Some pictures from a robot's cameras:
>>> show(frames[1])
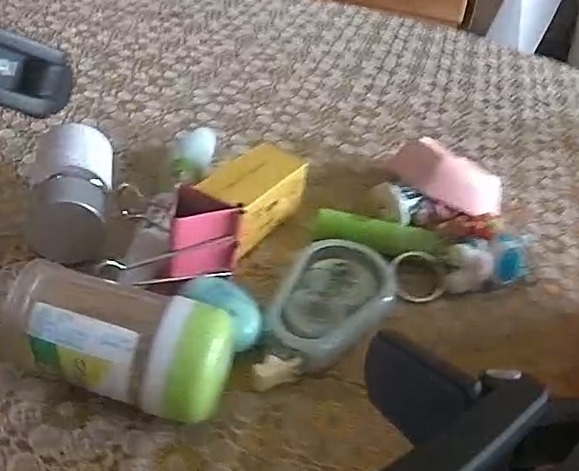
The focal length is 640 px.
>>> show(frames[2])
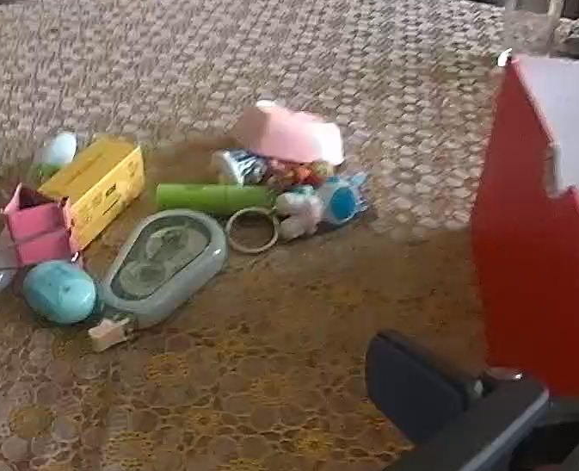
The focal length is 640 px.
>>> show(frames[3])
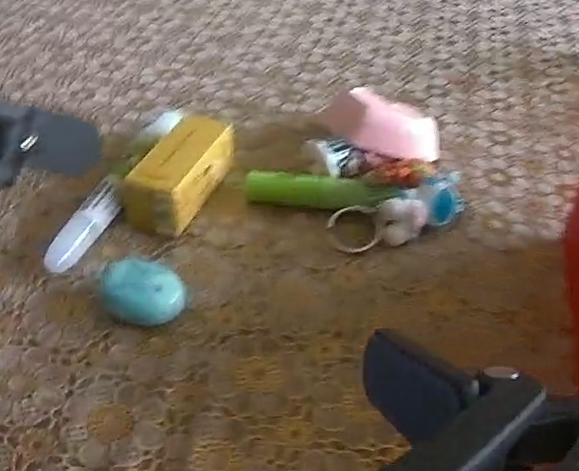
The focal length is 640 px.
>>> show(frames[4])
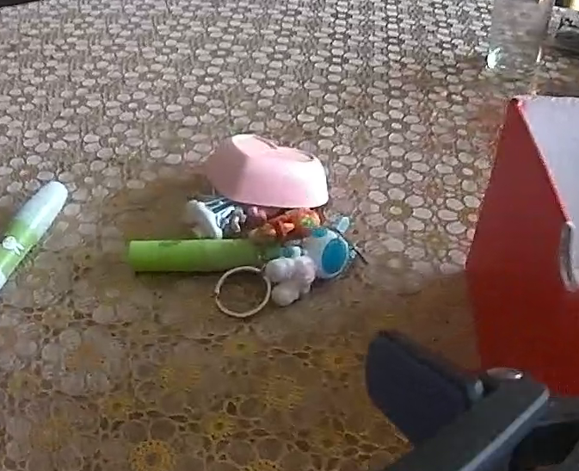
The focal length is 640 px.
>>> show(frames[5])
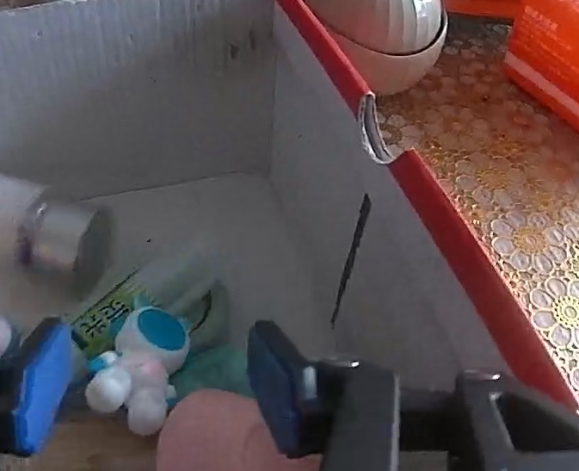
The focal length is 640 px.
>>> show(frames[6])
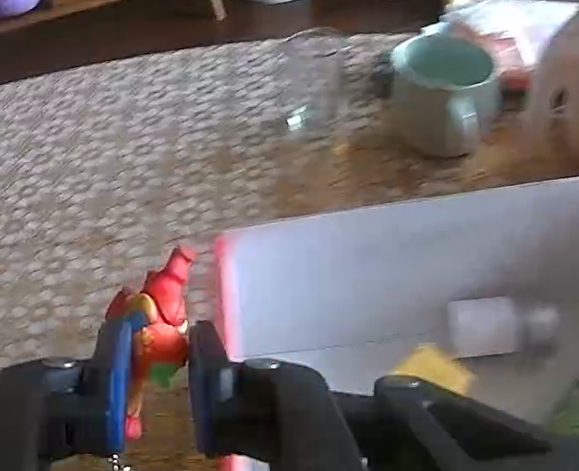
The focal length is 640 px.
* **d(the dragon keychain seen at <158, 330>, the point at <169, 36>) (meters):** 1.67
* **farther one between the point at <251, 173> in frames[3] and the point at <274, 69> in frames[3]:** point at <274, 69> in frames[3]
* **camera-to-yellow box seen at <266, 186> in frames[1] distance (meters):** 0.32
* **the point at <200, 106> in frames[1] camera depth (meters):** 0.43
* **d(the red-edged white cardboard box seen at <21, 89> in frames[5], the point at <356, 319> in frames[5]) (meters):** 0.16
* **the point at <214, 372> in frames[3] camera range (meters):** 0.27
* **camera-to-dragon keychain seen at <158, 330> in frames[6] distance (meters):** 0.14
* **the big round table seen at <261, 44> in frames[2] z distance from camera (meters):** 0.56
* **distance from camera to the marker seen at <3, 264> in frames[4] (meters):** 0.32
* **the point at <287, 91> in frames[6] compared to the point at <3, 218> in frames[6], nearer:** point at <3, 218> in frames[6]
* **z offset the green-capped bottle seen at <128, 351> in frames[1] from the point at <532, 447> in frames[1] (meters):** 0.13
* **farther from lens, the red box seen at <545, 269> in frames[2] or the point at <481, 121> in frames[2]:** point at <481, 121> in frames[2]
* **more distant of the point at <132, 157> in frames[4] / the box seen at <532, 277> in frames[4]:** point at <132, 157> in frames[4]
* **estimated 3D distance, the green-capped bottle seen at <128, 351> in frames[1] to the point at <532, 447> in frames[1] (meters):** 0.16
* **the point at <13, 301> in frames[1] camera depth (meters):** 0.22
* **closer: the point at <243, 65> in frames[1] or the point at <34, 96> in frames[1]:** point at <34, 96> in frames[1]
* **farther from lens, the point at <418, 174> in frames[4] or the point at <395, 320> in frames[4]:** point at <418, 174> in frames[4]
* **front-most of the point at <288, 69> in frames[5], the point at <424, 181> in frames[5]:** point at <424, 181> in frames[5]
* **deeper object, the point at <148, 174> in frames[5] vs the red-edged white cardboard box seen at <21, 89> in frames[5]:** point at <148, 174> in frames[5]
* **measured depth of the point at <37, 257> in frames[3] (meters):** 0.32
